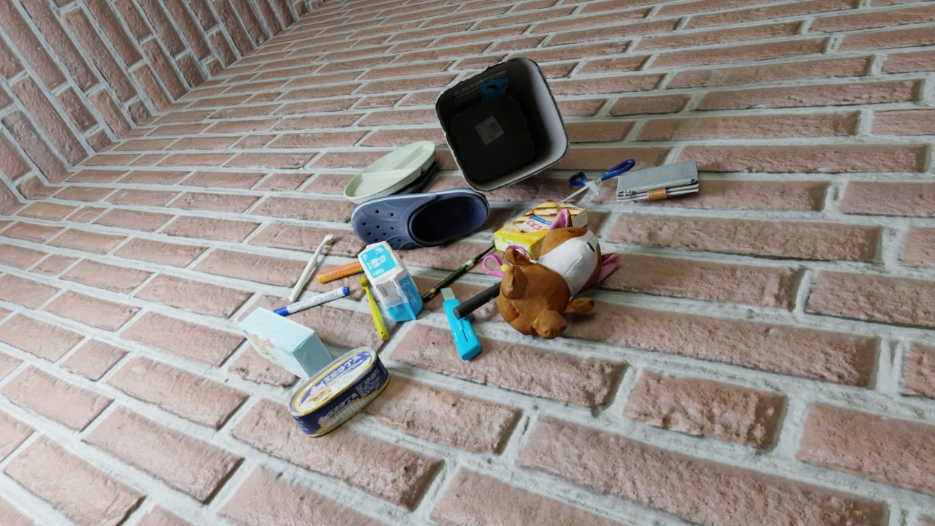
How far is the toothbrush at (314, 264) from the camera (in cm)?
130.5
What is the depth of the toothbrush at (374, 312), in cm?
113.0
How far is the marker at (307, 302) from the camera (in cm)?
120.6
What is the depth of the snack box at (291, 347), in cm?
107.9
